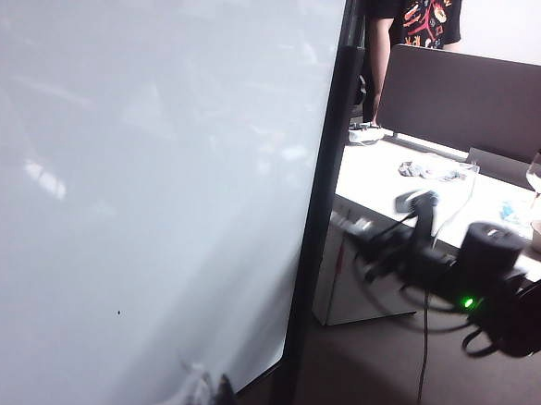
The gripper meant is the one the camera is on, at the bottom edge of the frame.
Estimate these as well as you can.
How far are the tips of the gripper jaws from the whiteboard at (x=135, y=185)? roughly 27.6 centimeters
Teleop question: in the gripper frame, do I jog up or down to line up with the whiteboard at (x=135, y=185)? down
